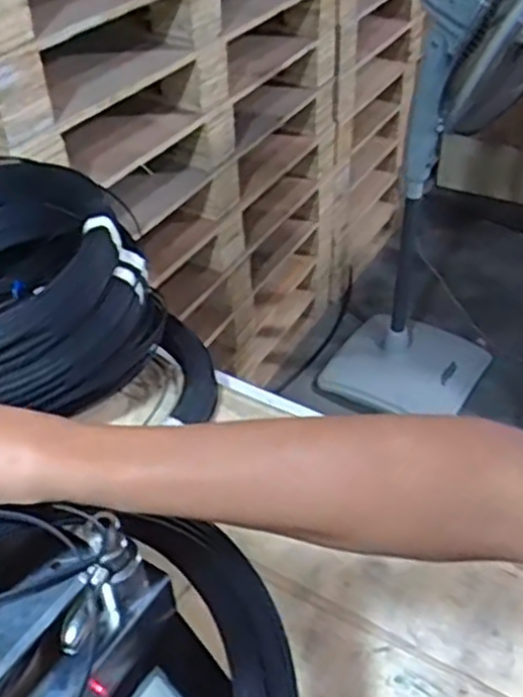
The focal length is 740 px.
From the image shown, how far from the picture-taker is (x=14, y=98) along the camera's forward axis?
3.277 ft

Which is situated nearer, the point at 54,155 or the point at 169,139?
the point at 54,155

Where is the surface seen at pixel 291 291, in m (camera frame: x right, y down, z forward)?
(0.085, -0.165, 2.121)

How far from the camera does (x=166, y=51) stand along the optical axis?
1316 mm

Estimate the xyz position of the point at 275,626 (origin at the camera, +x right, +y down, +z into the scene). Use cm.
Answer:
(0.9, 18.4, 49.6)

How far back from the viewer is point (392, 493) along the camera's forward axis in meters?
0.371

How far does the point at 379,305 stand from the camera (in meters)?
2.423

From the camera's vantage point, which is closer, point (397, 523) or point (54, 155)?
point (397, 523)

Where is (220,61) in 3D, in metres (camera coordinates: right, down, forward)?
(-0.075, -0.529, 1.360)

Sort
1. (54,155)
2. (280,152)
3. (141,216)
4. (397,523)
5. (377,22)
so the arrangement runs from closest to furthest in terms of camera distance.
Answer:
(397,523), (54,155), (141,216), (280,152), (377,22)

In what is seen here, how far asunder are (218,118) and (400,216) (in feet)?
3.849

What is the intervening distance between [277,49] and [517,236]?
4.625ft

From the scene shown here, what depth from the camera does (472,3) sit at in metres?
1.324

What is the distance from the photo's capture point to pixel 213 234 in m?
1.566

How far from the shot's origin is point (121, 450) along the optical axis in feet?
1.263

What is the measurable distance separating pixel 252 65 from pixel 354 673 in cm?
125.1

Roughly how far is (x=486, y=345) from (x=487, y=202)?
0.832m

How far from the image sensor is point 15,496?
38.2 cm

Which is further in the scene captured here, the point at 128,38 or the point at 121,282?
the point at 128,38

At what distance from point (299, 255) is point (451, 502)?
174.3 centimetres

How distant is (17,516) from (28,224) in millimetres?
617

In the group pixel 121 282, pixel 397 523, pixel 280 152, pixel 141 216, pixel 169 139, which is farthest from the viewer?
pixel 280 152

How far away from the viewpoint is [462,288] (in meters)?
2.387
